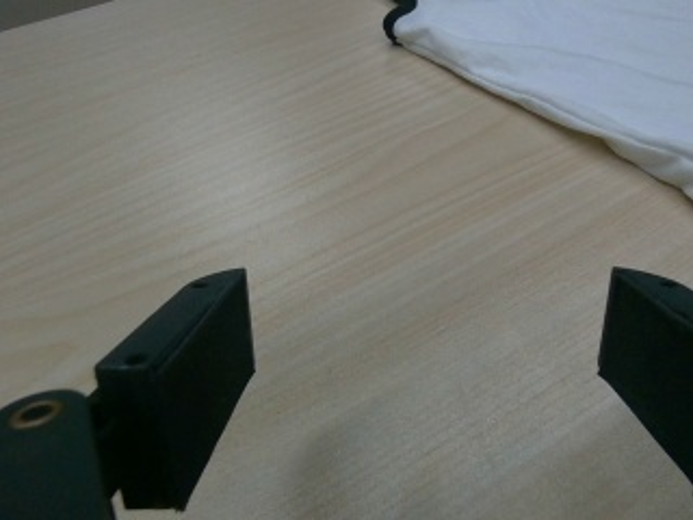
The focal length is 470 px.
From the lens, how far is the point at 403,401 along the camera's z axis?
12.2cm

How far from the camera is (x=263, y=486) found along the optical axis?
11.4 cm

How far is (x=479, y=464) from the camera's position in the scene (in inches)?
4.23

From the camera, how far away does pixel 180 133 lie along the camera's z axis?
0.773ft

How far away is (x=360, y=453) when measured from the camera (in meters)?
0.115

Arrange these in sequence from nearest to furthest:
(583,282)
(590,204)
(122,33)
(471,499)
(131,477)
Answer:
1. (131,477)
2. (471,499)
3. (583,282)
4. (590,204)
5. (122,33)

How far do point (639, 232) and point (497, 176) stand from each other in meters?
0.054

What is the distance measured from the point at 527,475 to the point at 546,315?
46 mm

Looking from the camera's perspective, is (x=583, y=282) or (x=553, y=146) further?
(x=553, y=146)

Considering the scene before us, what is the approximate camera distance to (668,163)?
16.1 centimetres

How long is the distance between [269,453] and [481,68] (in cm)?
19.8

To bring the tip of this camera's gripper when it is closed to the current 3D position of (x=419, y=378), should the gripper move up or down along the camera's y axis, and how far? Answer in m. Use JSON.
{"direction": "down", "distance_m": 0.024}

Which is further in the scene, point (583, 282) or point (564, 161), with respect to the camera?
point (564, 161)

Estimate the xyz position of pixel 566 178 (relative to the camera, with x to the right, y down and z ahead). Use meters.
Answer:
(0.081, -0.030, 0.167)

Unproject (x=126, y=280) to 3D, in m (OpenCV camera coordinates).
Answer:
(-0.076, 0.007, 0.171)

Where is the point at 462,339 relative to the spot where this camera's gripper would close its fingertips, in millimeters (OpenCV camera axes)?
(13, 15, 19)

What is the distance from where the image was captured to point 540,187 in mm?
166

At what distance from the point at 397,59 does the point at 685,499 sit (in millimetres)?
230

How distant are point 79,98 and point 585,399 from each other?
30.0cm

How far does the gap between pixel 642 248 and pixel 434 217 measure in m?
0.068

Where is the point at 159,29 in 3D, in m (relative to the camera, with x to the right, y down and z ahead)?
(-0.130, -0.161, 0.340)

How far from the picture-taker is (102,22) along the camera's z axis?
367mm

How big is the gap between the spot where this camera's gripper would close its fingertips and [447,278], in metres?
0.036

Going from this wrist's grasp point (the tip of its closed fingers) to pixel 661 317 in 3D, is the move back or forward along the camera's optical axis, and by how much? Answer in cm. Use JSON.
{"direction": "back", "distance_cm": 3.7}

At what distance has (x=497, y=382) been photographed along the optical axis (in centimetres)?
12.0

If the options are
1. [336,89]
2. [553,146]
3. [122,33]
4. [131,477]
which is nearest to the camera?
[131,477]

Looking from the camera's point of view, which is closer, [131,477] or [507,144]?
[131,477]
